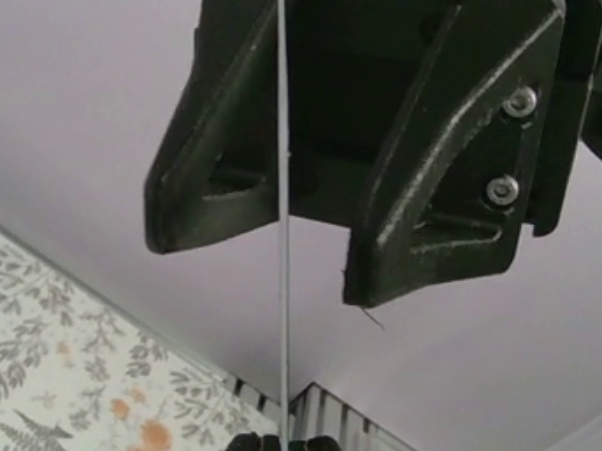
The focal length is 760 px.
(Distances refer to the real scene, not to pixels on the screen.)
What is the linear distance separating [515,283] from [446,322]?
0.256ft

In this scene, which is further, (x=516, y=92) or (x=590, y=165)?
(x=590, y=165)

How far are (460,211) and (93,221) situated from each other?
65.1 centimetres

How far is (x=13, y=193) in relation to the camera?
77.1 cm

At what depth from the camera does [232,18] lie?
0.16 meters

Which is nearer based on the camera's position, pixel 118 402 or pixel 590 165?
pixel 118 402

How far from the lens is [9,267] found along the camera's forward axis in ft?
2.21

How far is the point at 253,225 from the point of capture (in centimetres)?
17.9

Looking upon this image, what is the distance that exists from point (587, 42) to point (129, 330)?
1.974ft

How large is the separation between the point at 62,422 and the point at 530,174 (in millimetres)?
501

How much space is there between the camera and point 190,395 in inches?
27.68

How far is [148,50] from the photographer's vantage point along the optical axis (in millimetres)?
697

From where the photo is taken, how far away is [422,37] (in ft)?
0.58

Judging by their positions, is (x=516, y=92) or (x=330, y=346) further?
(x=330, y=346)

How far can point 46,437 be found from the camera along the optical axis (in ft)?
1.86

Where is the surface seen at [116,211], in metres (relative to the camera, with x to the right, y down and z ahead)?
(-0.191, -0.015, 0.779)

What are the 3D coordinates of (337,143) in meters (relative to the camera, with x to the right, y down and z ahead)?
(0.009, -0.022, 0.199)
